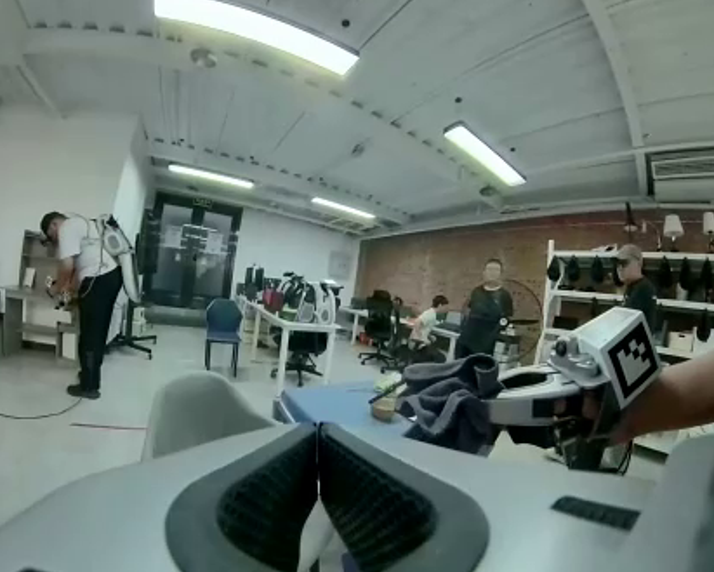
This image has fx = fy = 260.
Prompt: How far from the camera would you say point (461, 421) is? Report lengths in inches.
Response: 9.2 inches

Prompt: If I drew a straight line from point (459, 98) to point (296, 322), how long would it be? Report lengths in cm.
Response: 264.2 centimetres

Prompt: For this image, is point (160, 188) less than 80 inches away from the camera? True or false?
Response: False

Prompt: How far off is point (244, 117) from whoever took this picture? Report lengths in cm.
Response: 261.5 centimetres

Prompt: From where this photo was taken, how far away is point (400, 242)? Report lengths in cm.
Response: 580.1 centimetres

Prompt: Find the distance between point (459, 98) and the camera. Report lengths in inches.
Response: 84.8 inches

